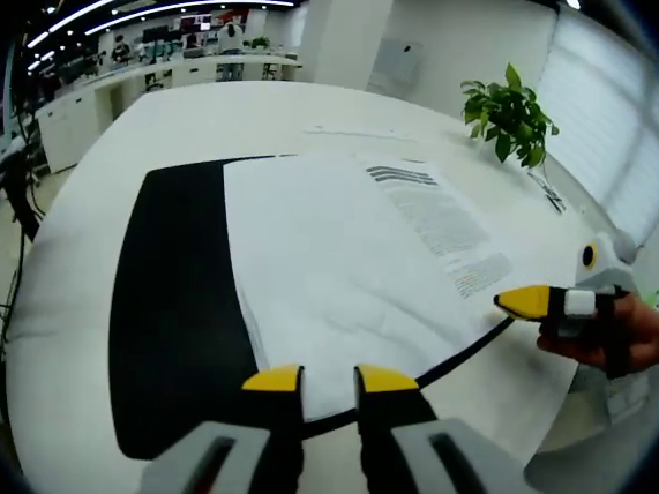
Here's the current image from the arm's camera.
Would the spot at pixel [179, 329] be more than 0.2 m from the camera in this shot? Return a boolean.
false
depth from camera for the spot at pixel [300, 72]
(in meters)
2.391
So which is further, the spot at pixel [283, 353] or the spot at pixel [501, 126]?
spot at pixel [501, 126]
So how far is the spot at pixel [501, 126] from the spot at pixel [255, 426]? (in meters)
0.939
How much more distant from the viewpoint is the spot at pixel [209, 309] than the spot at pixel [255, 426]? (in meters)
0.095
